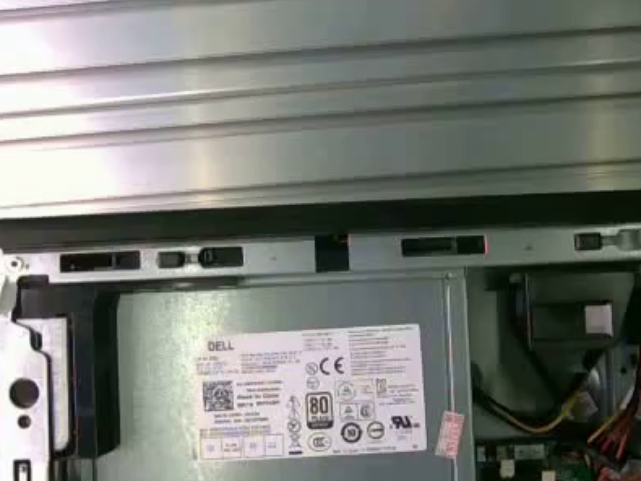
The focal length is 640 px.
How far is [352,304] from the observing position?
0.699ft

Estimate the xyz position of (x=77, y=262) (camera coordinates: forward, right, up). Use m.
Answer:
(0.213, -0.079, -0.007)

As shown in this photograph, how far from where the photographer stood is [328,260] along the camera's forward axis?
207 millimetres

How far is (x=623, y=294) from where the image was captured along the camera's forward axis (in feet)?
0.689

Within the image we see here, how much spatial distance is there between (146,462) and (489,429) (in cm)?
20.4

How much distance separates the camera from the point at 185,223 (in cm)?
21.0

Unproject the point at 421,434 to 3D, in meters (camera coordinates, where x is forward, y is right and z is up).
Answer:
(0.207, 0.033, -0.064)

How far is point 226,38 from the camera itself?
39.3cm

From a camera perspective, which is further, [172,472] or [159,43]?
[159,43]

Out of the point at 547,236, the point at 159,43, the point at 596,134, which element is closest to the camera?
the point at 547,236

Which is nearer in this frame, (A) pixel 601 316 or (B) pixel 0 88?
(A) pixel 601 316

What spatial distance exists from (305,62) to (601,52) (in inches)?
6.81

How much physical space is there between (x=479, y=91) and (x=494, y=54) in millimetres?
24

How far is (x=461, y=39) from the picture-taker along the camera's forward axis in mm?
383

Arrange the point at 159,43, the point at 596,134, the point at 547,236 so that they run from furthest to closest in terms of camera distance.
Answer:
the point at 159,43 > the point at 596,134 > the point at 547,236

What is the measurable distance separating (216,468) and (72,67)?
0.925 feet

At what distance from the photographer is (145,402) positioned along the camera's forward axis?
0.706 ft

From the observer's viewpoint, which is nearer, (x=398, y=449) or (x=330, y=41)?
(x=398, y=449)

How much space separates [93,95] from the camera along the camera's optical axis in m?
0.396

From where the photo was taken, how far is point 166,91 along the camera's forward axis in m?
0.392

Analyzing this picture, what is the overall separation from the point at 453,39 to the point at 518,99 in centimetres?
5.2

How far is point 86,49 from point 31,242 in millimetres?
223

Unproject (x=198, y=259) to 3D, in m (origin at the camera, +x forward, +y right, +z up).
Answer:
(0.210, -0.039, -0.006)
